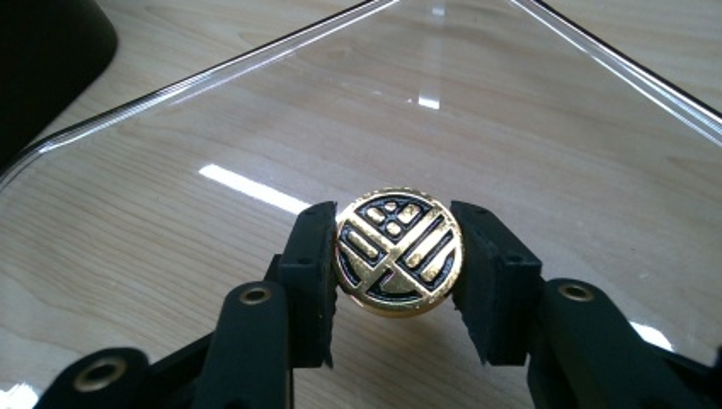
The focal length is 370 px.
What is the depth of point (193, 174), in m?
0.17
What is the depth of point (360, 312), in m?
0.13
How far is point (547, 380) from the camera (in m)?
0.07
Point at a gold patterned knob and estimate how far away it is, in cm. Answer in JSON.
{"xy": [399, 251], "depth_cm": 8.7}
